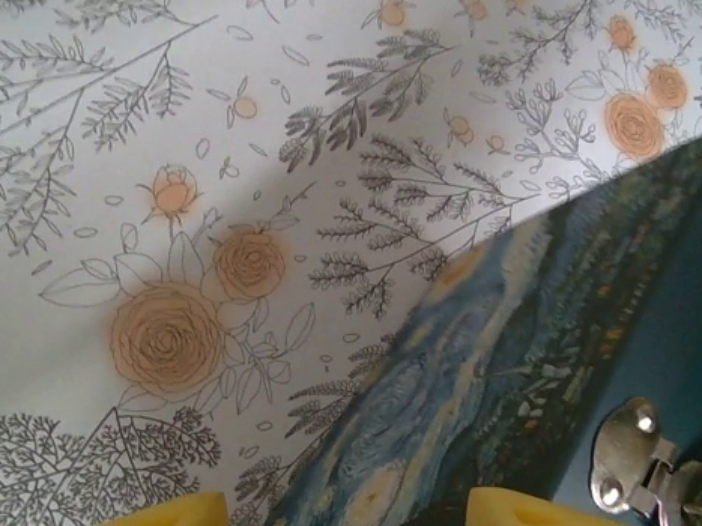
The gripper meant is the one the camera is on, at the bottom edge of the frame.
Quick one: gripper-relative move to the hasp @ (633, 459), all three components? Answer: 0.051 meters to the right; 0.001 meters up; 0.012 meters forward
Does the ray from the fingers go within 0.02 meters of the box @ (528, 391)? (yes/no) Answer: no
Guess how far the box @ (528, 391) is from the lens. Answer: roughly 0.123 meters
